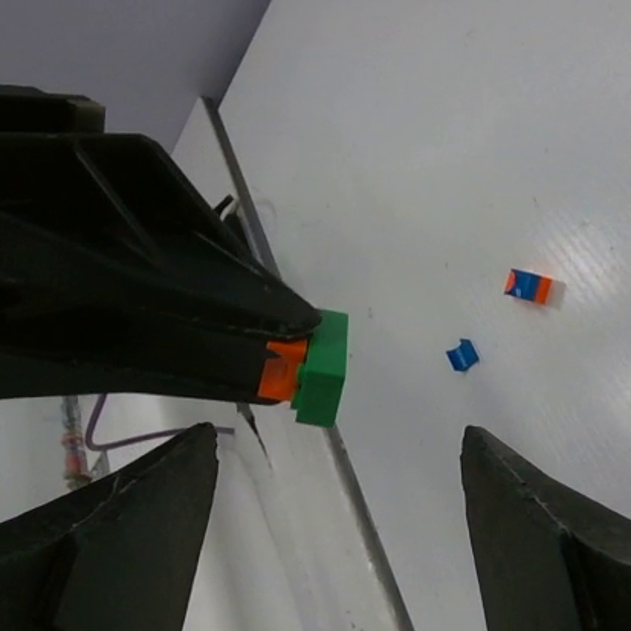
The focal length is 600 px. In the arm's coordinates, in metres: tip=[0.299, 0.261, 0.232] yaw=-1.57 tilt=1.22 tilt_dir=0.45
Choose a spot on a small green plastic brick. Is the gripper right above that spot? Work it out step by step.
Small green plastic brick: pixel (324, 367)
Going straight down, the gripper lands at: (337, 438)
Error right in the picture ≈ 0.006 m, ignoring height (the point only appears left of the landing spot because of the viewpoint)
Error up in the picture ≈ 0.016 m
Picture right, in the arm's axes = (cos(yaw), sin(yaw)) = (cos(-1.57), sin(-1.57)) = (0.001, -1.000)
Picture up, in the arm's axes = (-sin(yaw), cos(yaw)) = (1.000, 0.001)
Move = error right × picture right + error up × picture up = 0.006 × (0.001, -1.000) + 0.016 × (1.000, 0.001) = (0.016, -0.006) m
Goal = tip + move = (0.299, 0.261) + (0.016, -0.006) = (0.315, 0.255) m
Distance to move = √(0.016² + (-0.006)²) = 0.017 m
Lined up (within 0.02 m)? 0.017 < 0.02, so yes
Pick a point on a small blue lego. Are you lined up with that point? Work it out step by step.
Small blue lego: pixel (463, 355)
Going straight down, the gripper lands at: (337, 438)
Error right in the picture ≈ -0.139 m, ignoring height (the point only appears right of the landing spot because of the viewpoint)
Error up in the picture ≈ 0.056 m
Picture right, in the arm's axes = (cos(yaw), sin(yaw)) = (cos(-1.57), sin(-1.57)) = (0.001, -1.000)
Picture up, in the arm's axes = (-sin(yaw), cos(yaw)) = (1.000, 0.001)
Move = error right × picture right + error up × picture up = -0.139 × (0.001, -1.000) + 0.056 × (1.000, 0.001) = (0.056, 0.139) m
Goal = tip + move = (0.299, 0.261) + (0.056, 0.139) = (0.355, 0.400) m
Distance to move = √(0.056² + 0.139²) = 0.150 m
Lined up (within 0.02 m)? 0.150 ≥ 0.02, so no
